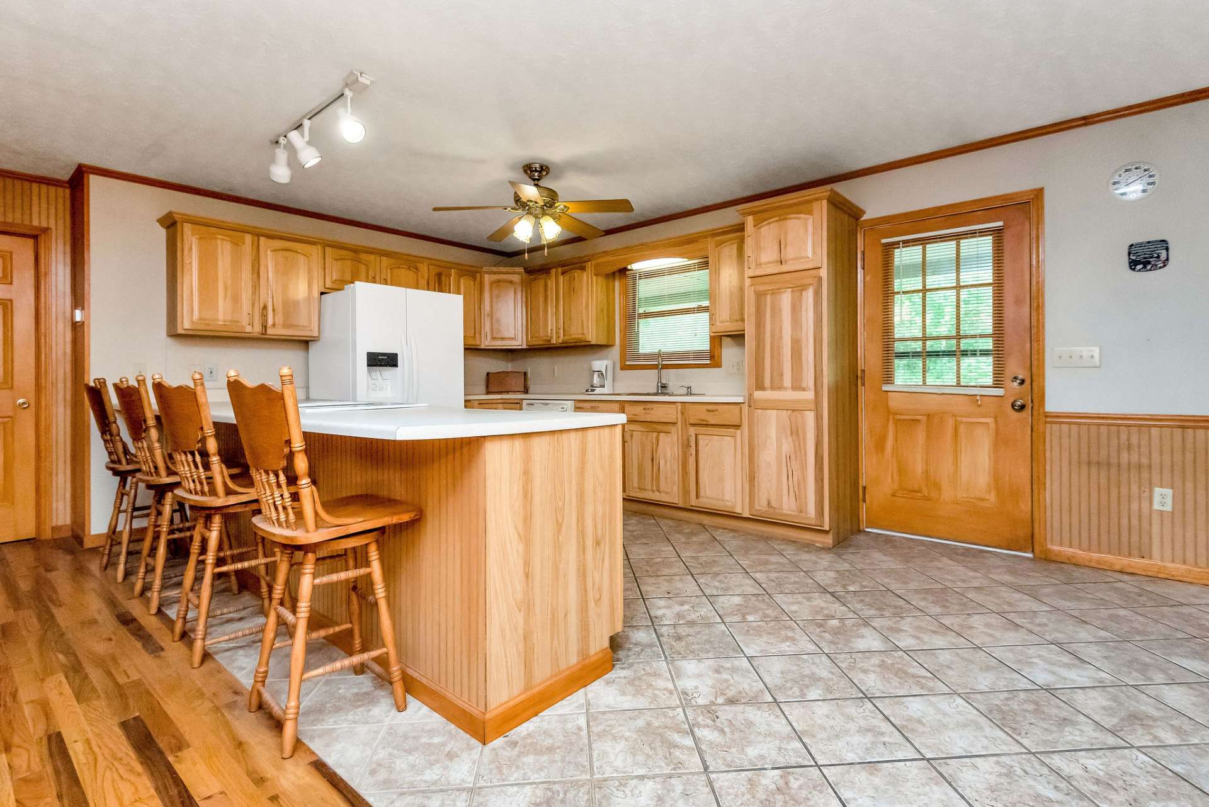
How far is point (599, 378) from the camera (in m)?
5.320
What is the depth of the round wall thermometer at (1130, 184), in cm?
297.7
